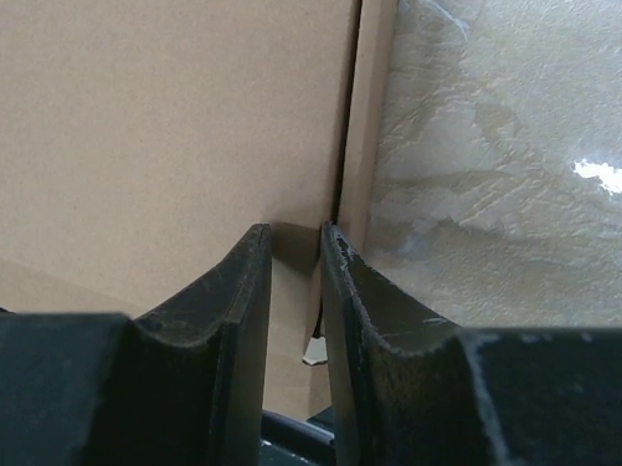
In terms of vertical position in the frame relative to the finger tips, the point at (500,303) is further down.
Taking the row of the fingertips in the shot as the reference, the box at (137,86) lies above it.
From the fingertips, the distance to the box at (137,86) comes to 71 mm.
